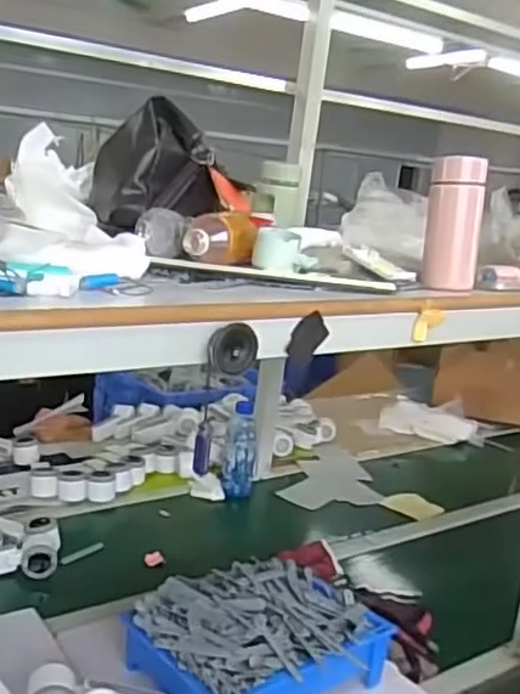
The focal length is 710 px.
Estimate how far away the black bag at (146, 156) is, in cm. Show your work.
Edges: (134, 112), (134, 231)
True span ≈ 17.4 cm
Apparent span = 231 − 112 = 119 px
Distance from the camera = focal length × true span ÷ apparent span = 710 × 17.4 ÷ 119 = 103.8 cm
